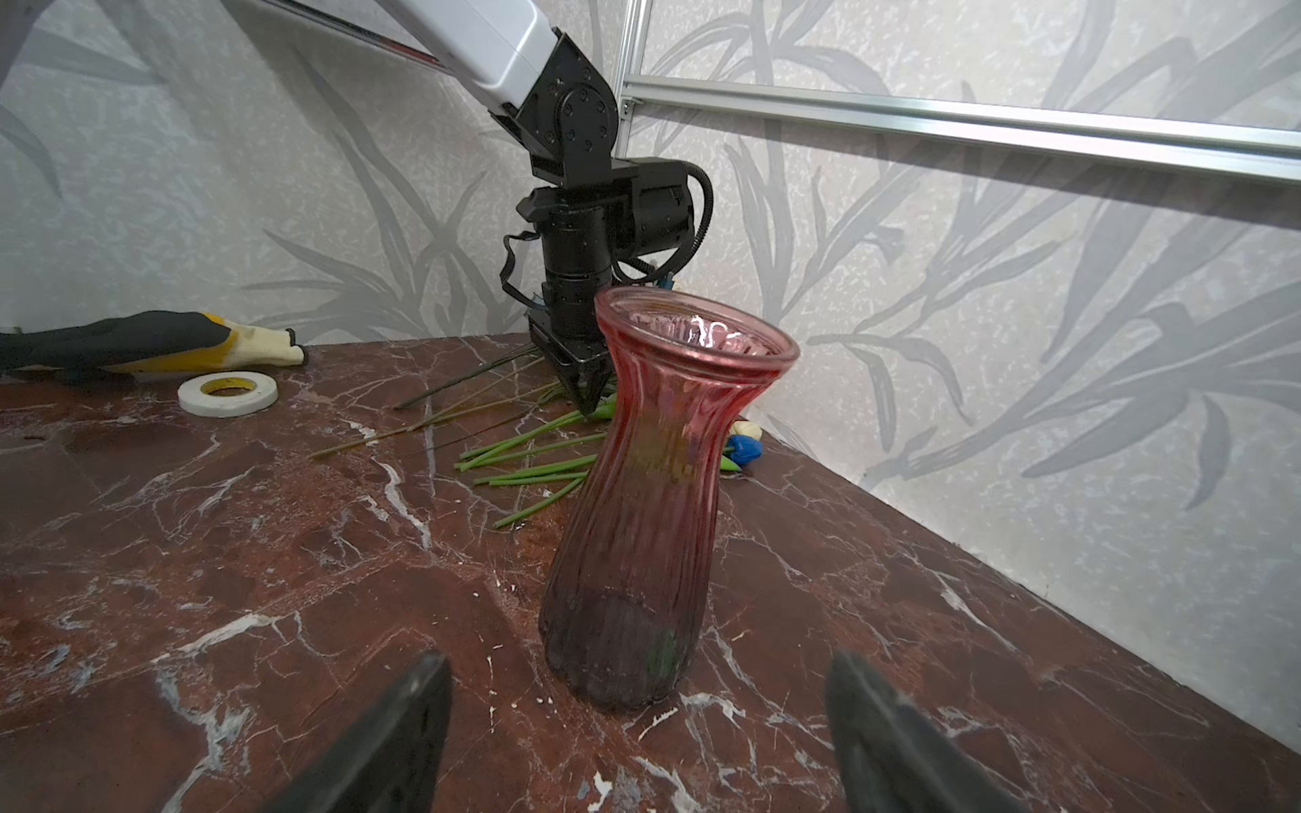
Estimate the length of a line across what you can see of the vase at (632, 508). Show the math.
Real size: about 22.9 cm
Endpoints: (569, 688), (707, 299)
Size in the image = sqrt((707 - 569)^2 + (688 - 299)^2) = 413 px
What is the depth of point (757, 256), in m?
0.69
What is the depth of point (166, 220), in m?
0.51
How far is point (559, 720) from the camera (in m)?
0.26
